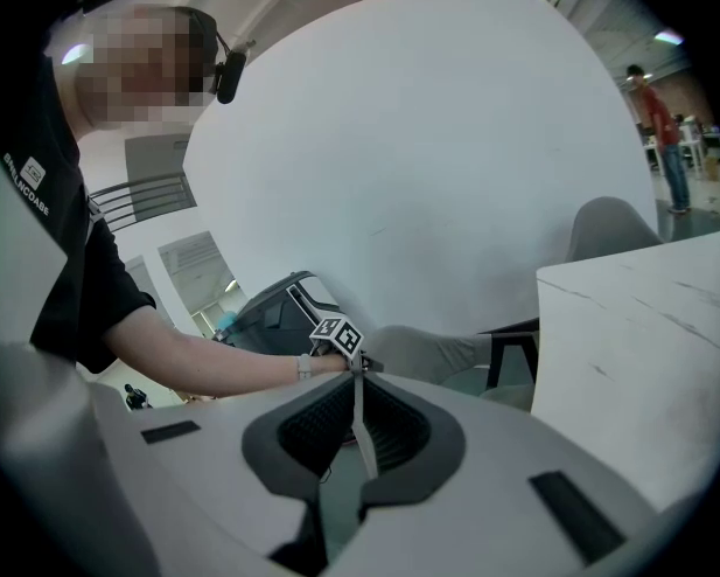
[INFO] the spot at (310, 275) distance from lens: 117.9cm
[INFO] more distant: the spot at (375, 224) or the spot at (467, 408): the spot at (375, 224)
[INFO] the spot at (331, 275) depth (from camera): 137.9cm
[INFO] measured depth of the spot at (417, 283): 111.4cm
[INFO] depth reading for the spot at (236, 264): 194.9cm
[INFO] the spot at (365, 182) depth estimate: 97.0cm
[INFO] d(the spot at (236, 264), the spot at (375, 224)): 187.8cm
